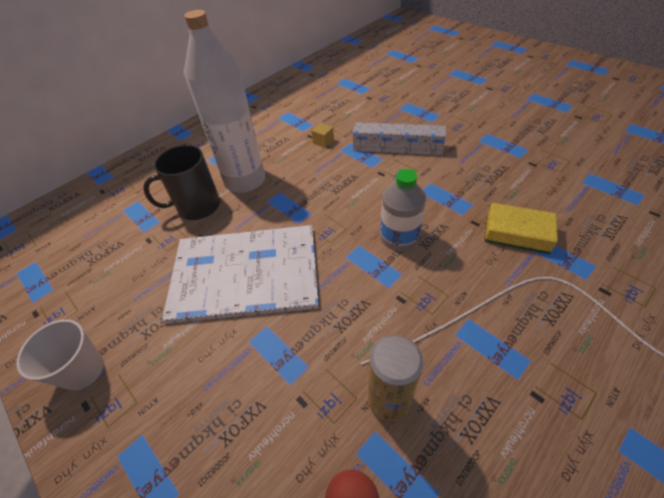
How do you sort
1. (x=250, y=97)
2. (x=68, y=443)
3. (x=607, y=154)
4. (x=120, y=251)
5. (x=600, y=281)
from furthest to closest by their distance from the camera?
(x=250, y=97) > (x=607, y=154) > (x=120, y=251) > (x=600, y=281) > (x=68, y=443)

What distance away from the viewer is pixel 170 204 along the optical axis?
2.303 feet

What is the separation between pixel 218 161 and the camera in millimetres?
704

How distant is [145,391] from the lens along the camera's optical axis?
50.8 cm

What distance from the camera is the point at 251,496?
42.7cm

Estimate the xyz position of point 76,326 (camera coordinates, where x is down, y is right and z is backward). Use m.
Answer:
(0.104, -0.345, -0.497)

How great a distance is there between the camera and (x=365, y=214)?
69.5 centimetres

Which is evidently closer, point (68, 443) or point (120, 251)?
point (68, 443)

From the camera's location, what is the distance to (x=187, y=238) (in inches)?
26.24

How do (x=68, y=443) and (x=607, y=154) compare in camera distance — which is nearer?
(x=68, y=443)

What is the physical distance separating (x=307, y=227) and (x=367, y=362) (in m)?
0.260

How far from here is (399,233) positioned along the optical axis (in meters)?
0.604

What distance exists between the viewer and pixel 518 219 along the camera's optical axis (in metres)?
0.623

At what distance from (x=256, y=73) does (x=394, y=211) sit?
0.688m

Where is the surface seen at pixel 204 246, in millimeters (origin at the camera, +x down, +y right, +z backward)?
(-5, -222, -652)

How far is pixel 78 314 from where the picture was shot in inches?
23.29

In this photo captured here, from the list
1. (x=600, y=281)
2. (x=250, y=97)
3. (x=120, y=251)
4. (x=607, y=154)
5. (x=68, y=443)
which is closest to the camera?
(x=68, y=443)

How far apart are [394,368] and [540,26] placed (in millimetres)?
1129

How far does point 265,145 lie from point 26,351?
57.8 centimetres

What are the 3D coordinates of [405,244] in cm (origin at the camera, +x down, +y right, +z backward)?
(-0.8, 11.9, -62.4)

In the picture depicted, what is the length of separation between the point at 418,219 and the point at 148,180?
1.524 feet

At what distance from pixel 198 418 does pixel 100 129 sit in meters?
0.666
